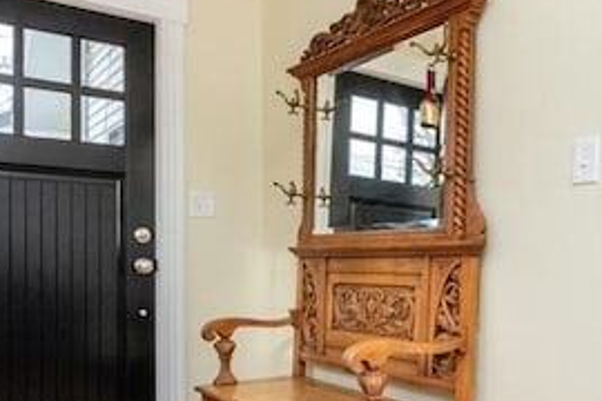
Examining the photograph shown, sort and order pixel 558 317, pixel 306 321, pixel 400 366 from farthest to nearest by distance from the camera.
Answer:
pixel 306 321, pixel 400 366, pixel 558 317

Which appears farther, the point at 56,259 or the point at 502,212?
the point at 56,259

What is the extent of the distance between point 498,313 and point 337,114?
108cm

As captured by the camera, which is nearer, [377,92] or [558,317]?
[558,317]

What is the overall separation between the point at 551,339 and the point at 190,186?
179 centimetres

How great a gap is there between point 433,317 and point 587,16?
97 centimetres

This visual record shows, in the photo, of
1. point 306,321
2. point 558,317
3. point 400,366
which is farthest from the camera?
point 306,321

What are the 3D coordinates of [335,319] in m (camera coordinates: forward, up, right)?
(2.54, -0.46, 0.14)

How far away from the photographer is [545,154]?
6.16ft

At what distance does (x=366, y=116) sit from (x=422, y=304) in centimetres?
77

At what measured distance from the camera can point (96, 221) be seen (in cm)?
286

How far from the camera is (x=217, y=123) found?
318 cm

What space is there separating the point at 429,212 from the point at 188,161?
128 centimetres

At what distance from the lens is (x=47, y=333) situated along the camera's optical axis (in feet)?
8.96

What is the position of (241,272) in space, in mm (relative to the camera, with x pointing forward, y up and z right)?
(3174, -350, -271)

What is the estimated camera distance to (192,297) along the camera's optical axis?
3.03 m

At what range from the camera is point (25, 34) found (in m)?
2.83

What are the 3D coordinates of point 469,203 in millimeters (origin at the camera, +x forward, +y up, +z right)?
(2033, -14, 520)

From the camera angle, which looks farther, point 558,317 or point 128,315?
point 128,315

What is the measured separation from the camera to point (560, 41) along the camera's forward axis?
6.12 feet

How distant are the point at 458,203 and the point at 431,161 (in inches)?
8.4

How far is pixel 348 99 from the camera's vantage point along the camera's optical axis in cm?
263

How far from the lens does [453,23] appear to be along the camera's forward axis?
7.02ft
